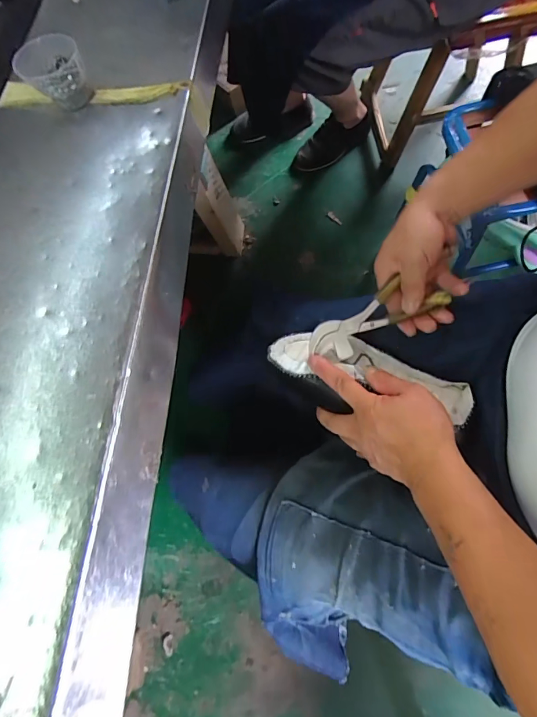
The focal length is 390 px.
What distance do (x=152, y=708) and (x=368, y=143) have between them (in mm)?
1504

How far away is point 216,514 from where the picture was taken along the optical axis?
530 mm

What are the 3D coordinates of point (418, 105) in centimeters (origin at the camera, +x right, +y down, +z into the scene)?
(39.8, -66.9, 89.5)

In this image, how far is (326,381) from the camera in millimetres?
418

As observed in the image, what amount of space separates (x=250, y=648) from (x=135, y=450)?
815 mm

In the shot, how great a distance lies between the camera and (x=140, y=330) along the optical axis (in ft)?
1.162

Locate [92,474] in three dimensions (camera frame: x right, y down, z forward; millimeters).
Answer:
(-132, 82, 341)

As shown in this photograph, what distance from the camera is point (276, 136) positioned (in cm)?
124.7

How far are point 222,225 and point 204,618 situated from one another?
865 mm

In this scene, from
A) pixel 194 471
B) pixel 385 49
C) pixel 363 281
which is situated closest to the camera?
pixel 194 471

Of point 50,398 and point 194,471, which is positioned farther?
point 194,471

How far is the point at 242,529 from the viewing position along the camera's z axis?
50.9 centimetres

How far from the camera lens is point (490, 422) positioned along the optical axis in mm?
382

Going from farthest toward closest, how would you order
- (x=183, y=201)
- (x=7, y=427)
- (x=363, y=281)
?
(x=363, y=281), (x=183, y=201), (x=7, y=427)

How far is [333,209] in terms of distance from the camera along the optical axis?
1.125m

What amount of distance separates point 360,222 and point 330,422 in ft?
2.784

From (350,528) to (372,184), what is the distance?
1.012m

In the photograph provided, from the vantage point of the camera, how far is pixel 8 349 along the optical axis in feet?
1.222

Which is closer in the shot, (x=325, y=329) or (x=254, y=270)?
(x=325, y=329)

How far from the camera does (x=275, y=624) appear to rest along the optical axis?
545 millimetres

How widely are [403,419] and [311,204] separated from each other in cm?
94.6

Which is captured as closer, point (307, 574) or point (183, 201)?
point (183, 201)

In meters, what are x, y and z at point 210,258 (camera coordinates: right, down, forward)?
(-0.160, -0.298, 1.107)
